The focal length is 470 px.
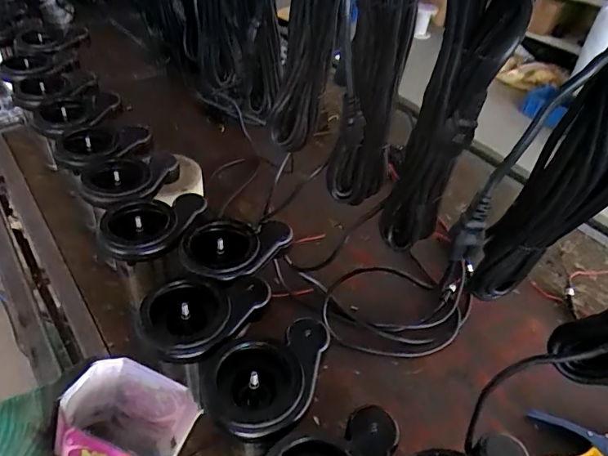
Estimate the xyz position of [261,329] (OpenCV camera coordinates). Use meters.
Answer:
(-0.056, 0.136, 0.625)

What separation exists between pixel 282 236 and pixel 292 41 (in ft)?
0.896

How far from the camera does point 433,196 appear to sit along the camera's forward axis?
489mm

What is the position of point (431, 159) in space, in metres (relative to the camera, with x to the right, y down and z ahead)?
(0.120, -0.064, 0.439)

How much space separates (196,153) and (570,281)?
0.881 meters

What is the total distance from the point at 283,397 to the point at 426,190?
0.275 metres

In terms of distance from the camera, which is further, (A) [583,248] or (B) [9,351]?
(B) [9,351]

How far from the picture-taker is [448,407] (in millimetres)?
707

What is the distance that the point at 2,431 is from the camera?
34.6 centimetres

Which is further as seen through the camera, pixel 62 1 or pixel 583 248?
pixel 62 1

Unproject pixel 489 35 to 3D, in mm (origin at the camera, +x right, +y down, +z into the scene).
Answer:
(138, -143, 348)

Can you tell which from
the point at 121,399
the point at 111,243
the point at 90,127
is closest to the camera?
the point at 121,399

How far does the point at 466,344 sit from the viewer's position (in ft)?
2.621

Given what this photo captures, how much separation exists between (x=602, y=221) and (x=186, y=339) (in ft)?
3.350

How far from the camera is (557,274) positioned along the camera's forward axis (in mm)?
963

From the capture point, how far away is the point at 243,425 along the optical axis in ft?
1.599

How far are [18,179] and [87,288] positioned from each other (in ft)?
1.314

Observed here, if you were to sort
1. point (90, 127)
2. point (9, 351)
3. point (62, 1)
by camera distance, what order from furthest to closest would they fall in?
point (9, 351)
point (62, 1)
point (90, 127)

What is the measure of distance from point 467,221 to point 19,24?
118.0 cm

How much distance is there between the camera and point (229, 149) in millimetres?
1141

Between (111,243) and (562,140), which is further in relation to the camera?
(111,243)

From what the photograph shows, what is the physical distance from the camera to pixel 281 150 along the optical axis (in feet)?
2.251

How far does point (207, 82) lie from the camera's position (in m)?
0.974
